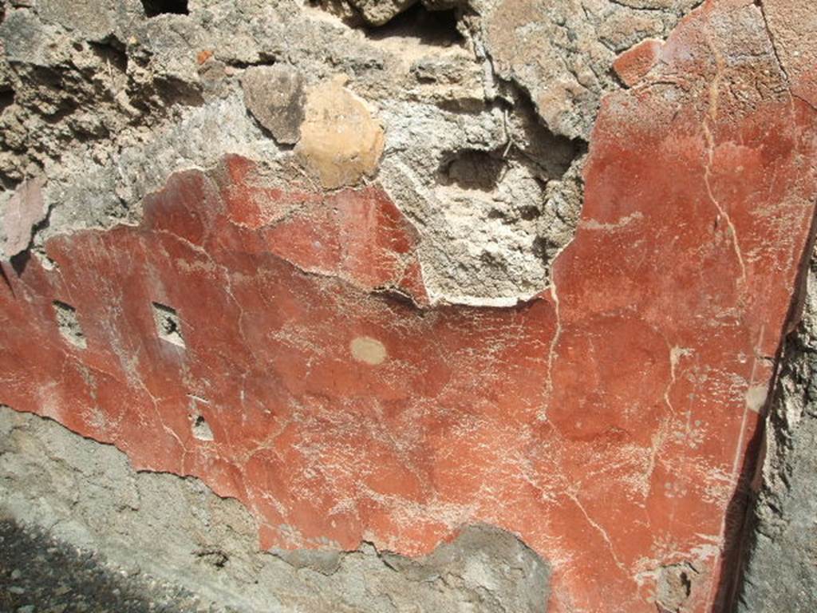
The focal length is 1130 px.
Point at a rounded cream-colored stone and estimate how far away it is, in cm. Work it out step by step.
Position in the image: (339, 136)
Opposite edges: (328, 81), (348, 184)
Size in pixels = √((348 − 328)² + (184 − 81)²) = 105 px
Actual size ≈ 16.0 cm
Depth = focal length × actual size ÷ size in pixels = 1130 × 16.0 ÷ 105 = 172.2 cm
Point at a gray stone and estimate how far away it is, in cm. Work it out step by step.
Position in the image: (275, 100)
Opposite edges: (260, 66), (295, 142)
Size in pixels = √((295 − 260)² + (142 − 66)²) = 84 px
Actual size ≈ 13.0 cm
Depth = focal length × actual size ÷ size in pixels = 1130 × 13.0 ÷ 84 = 174.9 cm
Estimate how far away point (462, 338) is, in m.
1.79
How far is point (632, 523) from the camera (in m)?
1.80
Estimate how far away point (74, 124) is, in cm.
206.5
